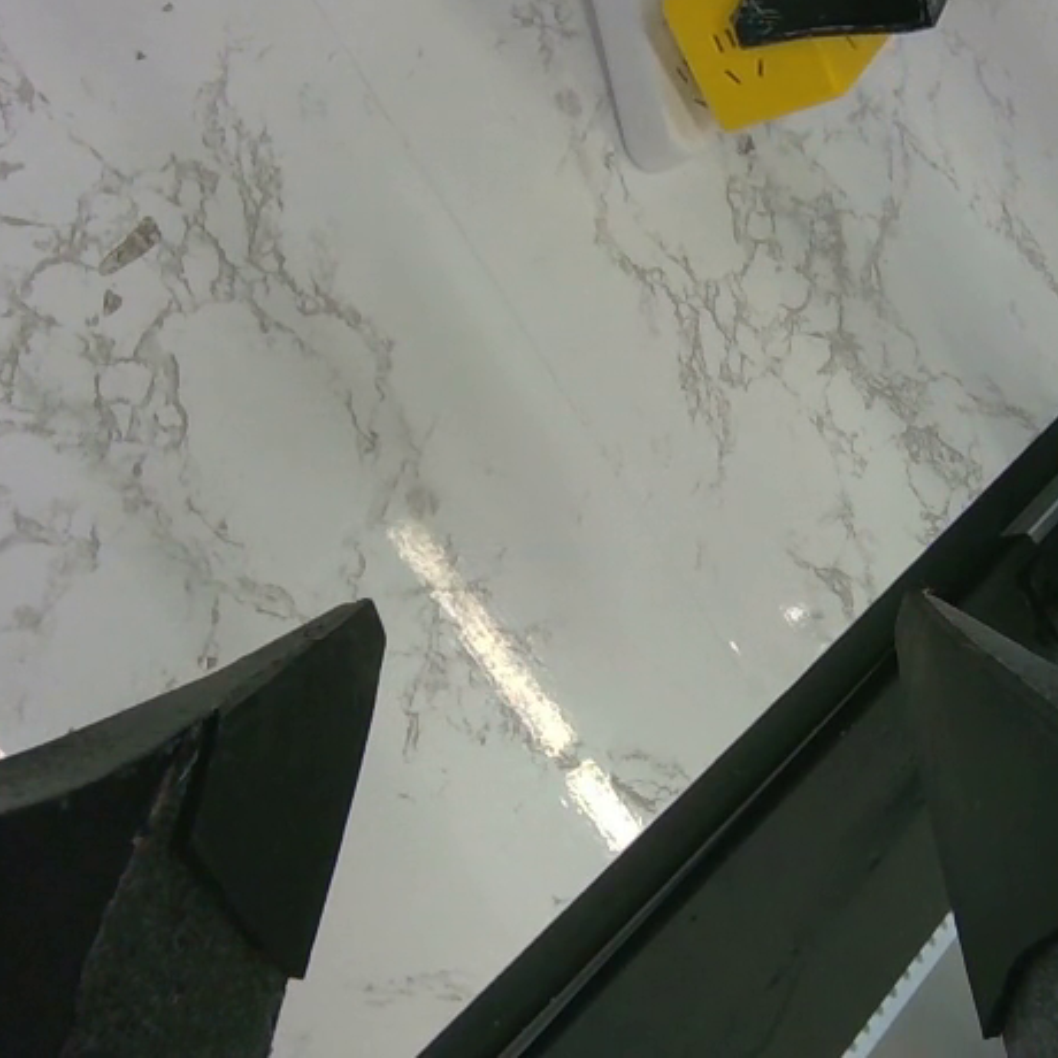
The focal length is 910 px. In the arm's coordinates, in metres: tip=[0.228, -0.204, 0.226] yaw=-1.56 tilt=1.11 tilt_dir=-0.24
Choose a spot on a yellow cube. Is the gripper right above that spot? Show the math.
Yellow cube: at (767, 81)
Spot straight below the gripper: (382, 646)
Offset right in the picture ≈ 0.119 m
Offset up in the picture ≈ 0.217 m
Picture right, in the arm's axes = (cos(yaw), sin(yaw)) = (cos(-1.56), sin(-1.56)) = (0.011, -1.000)
Picture up, in the arm's axes = (-sin(yaw), cos(yaw)) = (1.000, 0.011)
Move = offset right * picture right + offset up * picture up = 0.119 * (0.011, -1.000) + 0.217 * (1.000, 0.011) = (0.218, -0.117) m
Target = tip + move = (0.228, -0.204) + (0.218, -0.117) = (0.446, -0.321) m
Distance to move = sqrt(0.218^2 + (-0.117)^2) = 0.247 m
Lined up (within 0.02 m)? 0.247 >= 0.02, so no
